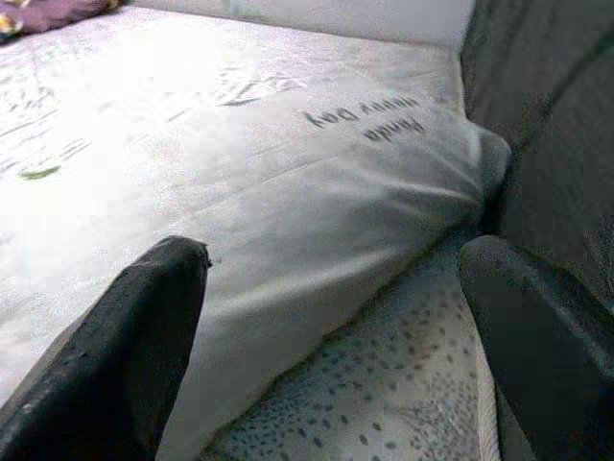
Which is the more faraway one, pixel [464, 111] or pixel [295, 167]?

pixel [464, 111]

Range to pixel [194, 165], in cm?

around 32.8 cm

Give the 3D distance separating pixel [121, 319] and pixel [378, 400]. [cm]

around 32.9 cm

